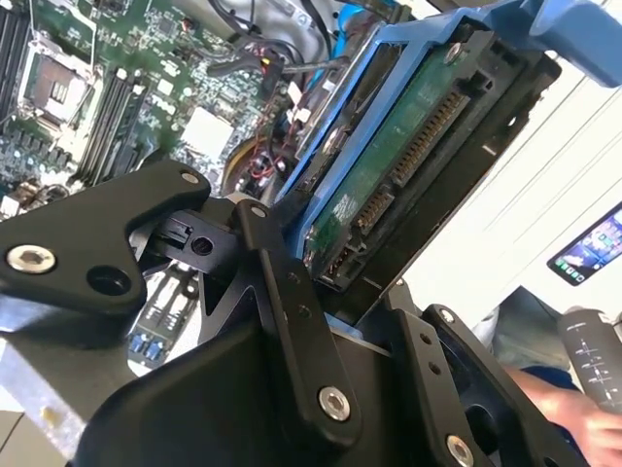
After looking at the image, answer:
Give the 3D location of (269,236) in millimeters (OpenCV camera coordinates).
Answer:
(-11, 1, 106)

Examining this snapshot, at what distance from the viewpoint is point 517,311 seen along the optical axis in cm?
96.6

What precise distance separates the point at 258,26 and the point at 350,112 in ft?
0.977

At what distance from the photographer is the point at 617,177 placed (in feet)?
1.529

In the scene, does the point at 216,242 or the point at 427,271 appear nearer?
the point at 216,242

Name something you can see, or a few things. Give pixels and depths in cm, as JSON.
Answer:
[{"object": "disk", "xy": [389, 175], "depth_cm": 10.6}]

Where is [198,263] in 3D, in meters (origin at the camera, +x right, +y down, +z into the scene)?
(-0.031, 0.009, 0.109)

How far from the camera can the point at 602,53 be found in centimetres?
7.7

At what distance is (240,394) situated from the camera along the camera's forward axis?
2.65 inches

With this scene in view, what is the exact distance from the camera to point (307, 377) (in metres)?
0.067

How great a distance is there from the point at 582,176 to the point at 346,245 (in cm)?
48.9

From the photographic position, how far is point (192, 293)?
0.510 meters

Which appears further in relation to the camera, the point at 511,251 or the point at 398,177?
the point at 511,251

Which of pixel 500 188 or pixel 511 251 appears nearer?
pixel 500 188

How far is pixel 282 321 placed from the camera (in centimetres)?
7.7

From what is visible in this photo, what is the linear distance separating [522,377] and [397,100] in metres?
0.854

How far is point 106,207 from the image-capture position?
83 mm

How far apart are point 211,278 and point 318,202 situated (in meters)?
0.044
